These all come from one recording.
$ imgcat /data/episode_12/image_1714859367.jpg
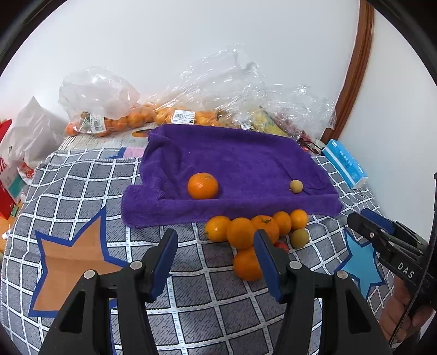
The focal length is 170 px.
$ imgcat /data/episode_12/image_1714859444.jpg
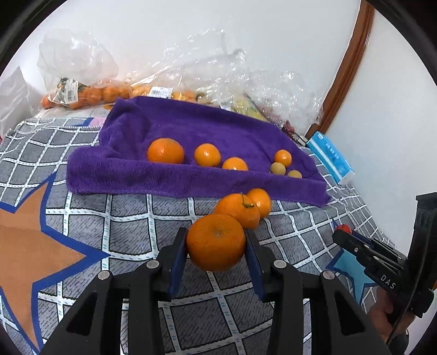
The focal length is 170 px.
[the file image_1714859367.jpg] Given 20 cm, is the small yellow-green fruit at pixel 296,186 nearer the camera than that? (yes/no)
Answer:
No.
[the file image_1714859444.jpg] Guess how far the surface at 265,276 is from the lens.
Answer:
Approx. 7.0 cm.
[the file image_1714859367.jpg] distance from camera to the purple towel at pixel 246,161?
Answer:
Approx. 33.1 cm.
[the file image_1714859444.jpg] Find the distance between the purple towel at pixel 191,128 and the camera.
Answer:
Approx. 28.6 cm.
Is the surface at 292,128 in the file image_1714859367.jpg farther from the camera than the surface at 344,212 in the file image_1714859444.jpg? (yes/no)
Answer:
Yes.
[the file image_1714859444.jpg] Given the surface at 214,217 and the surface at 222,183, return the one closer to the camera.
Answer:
The surface at 214,217.
